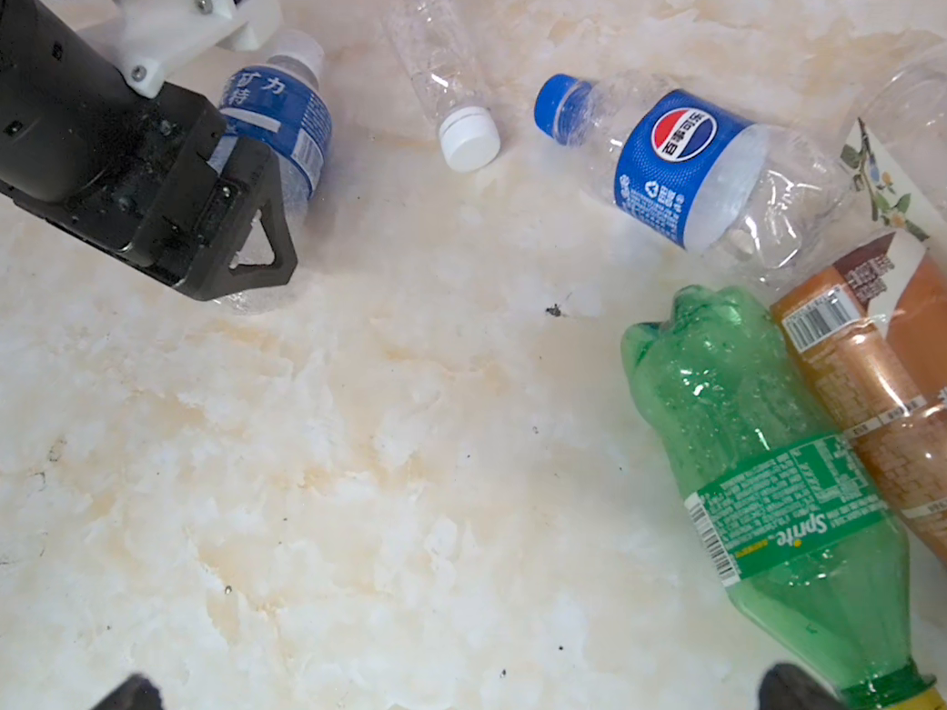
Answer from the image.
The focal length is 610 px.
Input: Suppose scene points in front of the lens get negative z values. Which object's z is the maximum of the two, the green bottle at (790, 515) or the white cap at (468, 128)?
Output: the green bottle
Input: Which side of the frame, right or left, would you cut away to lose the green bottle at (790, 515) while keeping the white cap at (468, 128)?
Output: right
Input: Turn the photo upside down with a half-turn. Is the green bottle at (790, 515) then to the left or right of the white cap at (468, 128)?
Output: left
